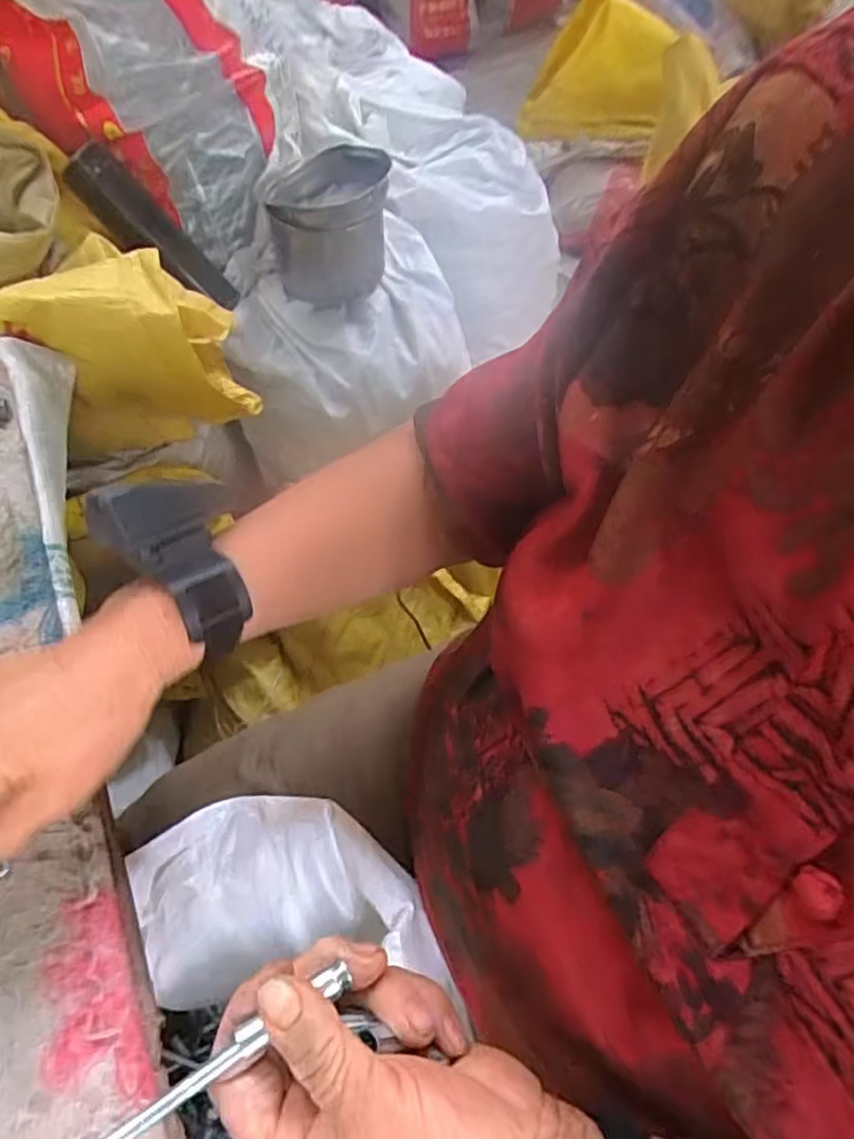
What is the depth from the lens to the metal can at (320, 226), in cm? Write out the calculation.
Edges: (328, 147), (327, 308)
Real span parallel to the image plane ≈ 19.8 cm
Span in the image = √((328 - 327)² + (308 - 147)²) = 161 px
Focal length ≈ 670 px
Depth = focal length · real span / span in the image = 670 · 19.8 / 161 = 82.4 cm
